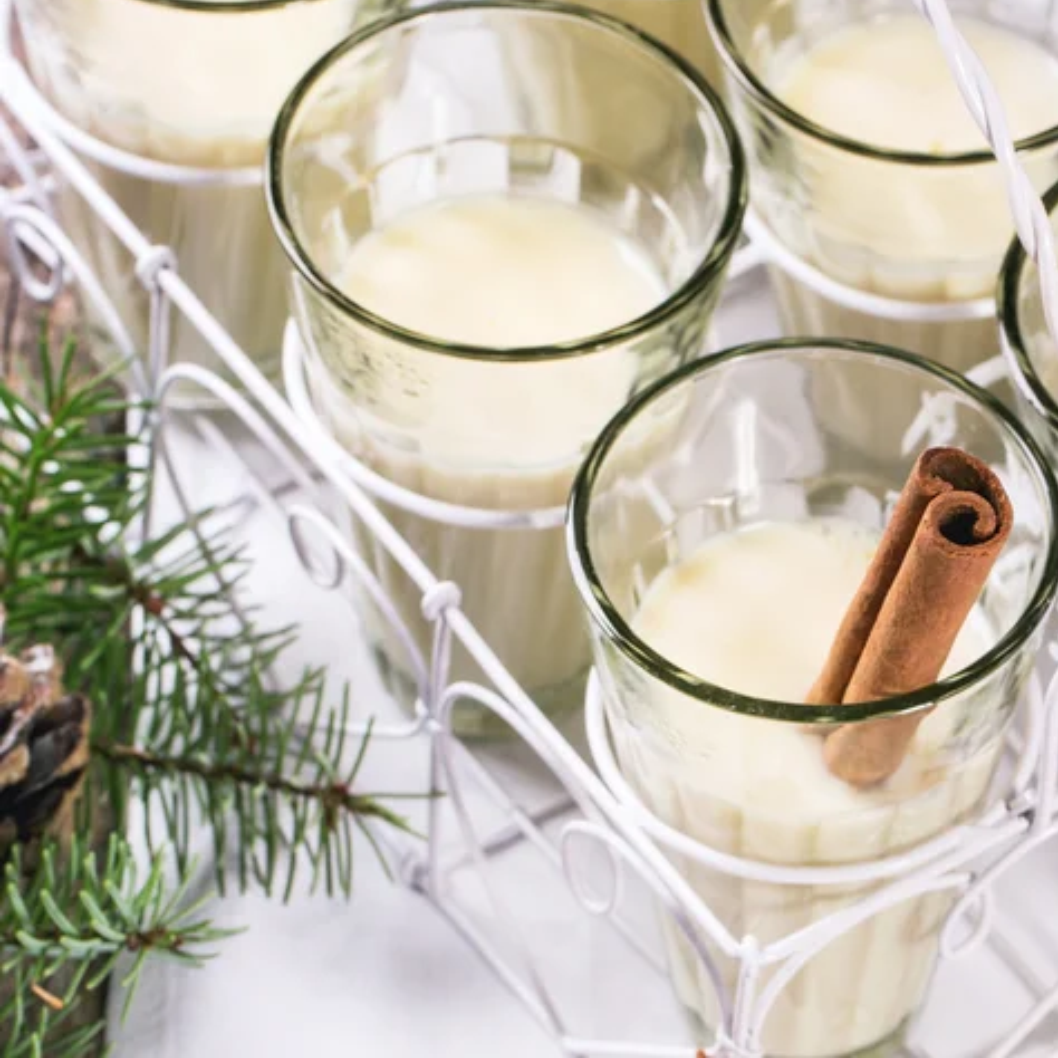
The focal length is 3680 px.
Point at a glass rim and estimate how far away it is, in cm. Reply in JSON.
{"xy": [800, 708], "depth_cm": 56.0}
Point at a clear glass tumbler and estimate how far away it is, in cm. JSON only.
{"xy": [465, 396], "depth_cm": 62.4}
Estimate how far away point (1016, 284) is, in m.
0.619
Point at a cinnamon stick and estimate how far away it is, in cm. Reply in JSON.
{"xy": [911, 606], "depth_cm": 56.3}
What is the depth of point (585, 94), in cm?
67.7
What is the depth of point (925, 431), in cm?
61.7
